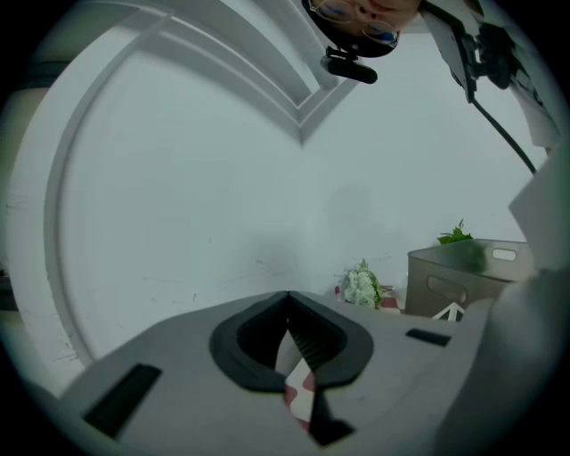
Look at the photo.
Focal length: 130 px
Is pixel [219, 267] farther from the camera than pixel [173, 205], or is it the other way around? pixel [219, 267]
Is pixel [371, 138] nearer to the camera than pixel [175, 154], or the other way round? pixel [175, 154]
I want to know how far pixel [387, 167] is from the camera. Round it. 0.52 m
